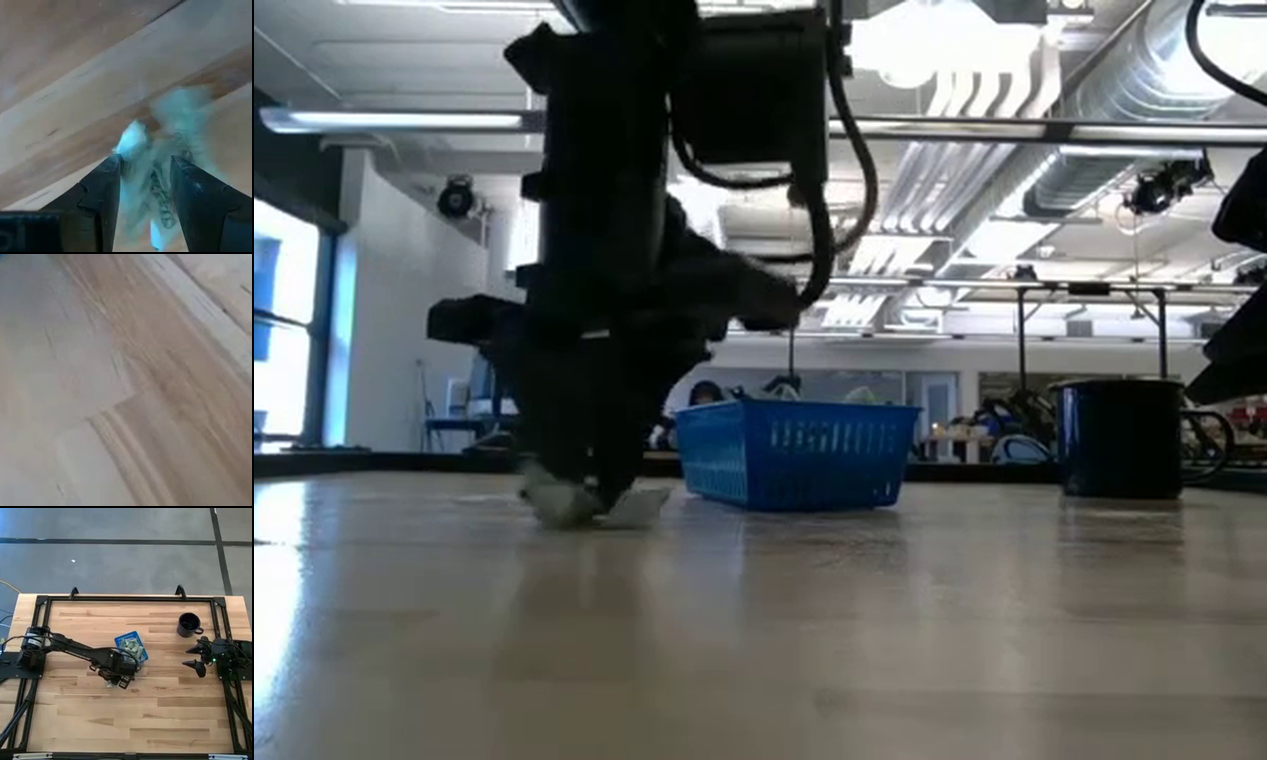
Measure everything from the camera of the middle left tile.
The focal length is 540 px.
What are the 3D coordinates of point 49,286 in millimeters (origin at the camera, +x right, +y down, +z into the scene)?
(-38, -45, 268)

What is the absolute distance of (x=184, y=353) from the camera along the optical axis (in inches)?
9.20

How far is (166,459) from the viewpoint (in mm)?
203

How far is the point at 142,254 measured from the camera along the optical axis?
273mm

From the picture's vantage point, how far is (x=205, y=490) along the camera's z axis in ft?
0.640

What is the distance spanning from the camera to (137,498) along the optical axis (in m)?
0.195

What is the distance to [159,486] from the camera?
0.647ft

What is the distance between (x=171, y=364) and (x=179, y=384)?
1.1 cm

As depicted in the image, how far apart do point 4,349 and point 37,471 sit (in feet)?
0.221

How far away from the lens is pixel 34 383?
23.2cm

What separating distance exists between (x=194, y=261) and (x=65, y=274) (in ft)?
0.192

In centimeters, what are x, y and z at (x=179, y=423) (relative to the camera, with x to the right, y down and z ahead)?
(1.9, 1.7, 21.3)

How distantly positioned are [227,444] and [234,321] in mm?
59

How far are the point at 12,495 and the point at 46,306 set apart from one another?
9.9 cm

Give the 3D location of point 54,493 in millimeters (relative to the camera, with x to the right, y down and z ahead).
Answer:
(-26, 42, 198)

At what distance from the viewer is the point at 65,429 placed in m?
0.215

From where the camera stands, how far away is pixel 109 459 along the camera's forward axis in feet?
0.673
